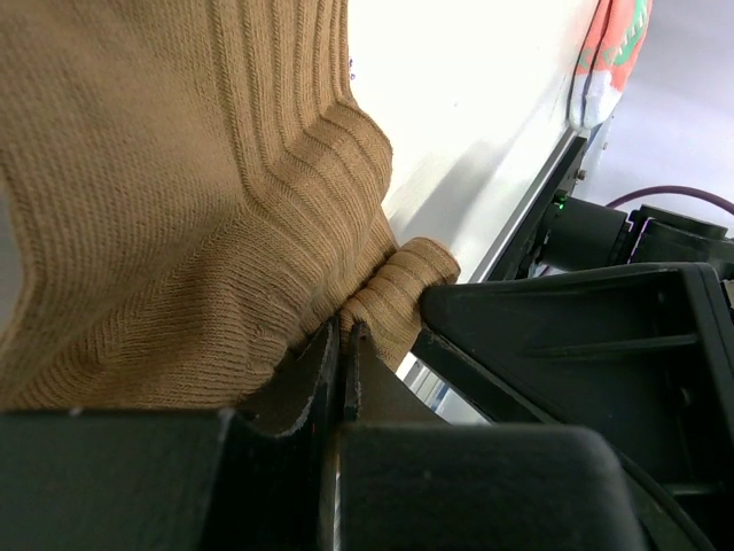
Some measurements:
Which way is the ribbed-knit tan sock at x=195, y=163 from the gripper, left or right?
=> left
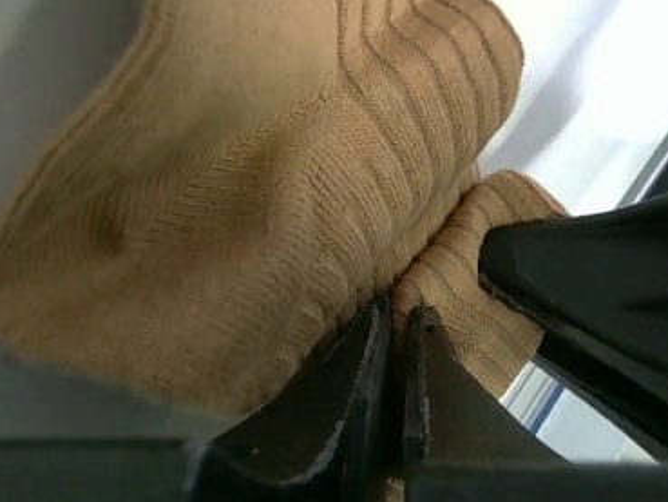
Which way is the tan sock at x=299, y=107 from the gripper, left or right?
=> left
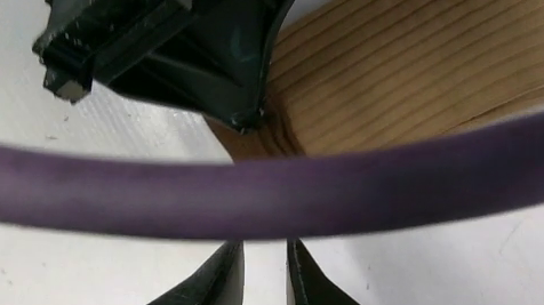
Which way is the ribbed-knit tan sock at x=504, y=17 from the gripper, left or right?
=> right
